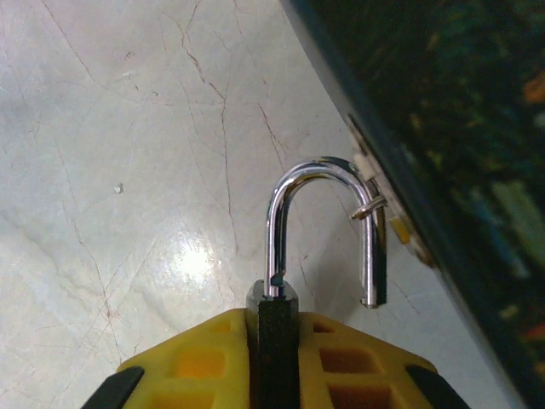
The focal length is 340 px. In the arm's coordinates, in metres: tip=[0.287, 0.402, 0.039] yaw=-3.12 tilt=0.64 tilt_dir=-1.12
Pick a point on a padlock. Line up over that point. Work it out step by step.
Padlock: pixel (278, 336)
Spot straight below the gripper: (273, 331)
Gap right in the picture ≈ 0.007 m
Gap up in the picture ≈ 0.004 m
Picture right, in the arm's axes = (cos(yaw), sin(yaw)) = (cos(-3.12), sin(-3.12)) = (-1.000, -0.022)
Picture up, in the arm's axes = (-sin(yaw), cos(yaw)) = (0.022, -1.000)
Move = gap right × picture right + gap up × picture up = 0.007 × (-1.000, -0.022) + 0.004 × (0.022, -1.000) = (-0.007, -0.004) m
Goal = tip + move = (0.287, 0.402) + (-0.007, -0.004) = (0.280, 0.398) m
Distance to move = √((-0.007)² + (-0.004)²) = 0.008 m
Already lined up (within 0.02 m)? 0.008 < 0.02, so yes
